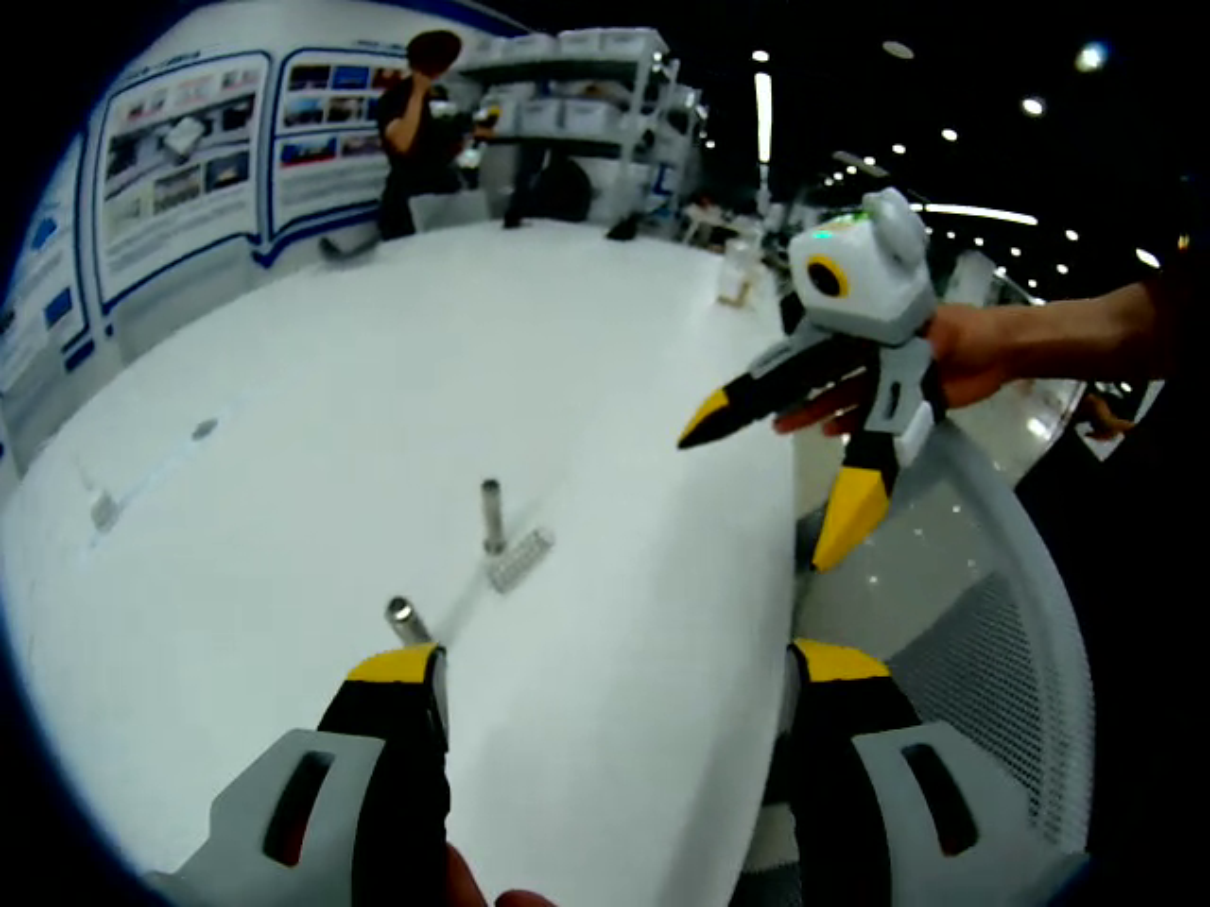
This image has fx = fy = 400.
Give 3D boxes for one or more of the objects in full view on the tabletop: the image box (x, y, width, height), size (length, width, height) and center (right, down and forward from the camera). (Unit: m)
silver metal cylinder: [482, 478, 25, 78], [0.013, 0.012, 0.056], [-0.069, 0.043, 0.241] m

